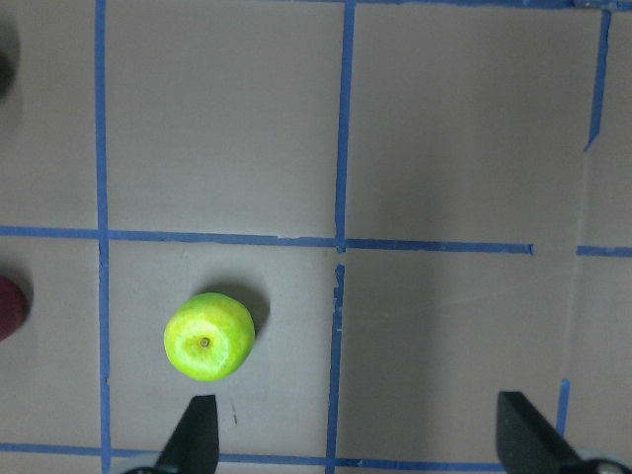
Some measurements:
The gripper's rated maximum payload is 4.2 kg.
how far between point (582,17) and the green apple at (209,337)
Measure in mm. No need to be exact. approx 443 mm
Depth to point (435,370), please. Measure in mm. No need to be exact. Looks like 489 mm.
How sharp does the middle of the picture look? Fairly sharp
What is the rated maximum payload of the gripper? 4.2 kg
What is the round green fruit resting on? It is resting on the flat grey surface, inside a square marked out with tape.
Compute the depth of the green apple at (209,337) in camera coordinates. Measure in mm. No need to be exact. Close to 408 mm.
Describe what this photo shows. A plain grey surface is divided into a grid by strips of blue tape, with a round green fruit in one of the squares. A dark red rounded object and a dark shape are partly visible at the left edge. The dark tips of a gripper reach in from the bottom.
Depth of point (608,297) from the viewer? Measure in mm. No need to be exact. Somewhere near 471 mm.
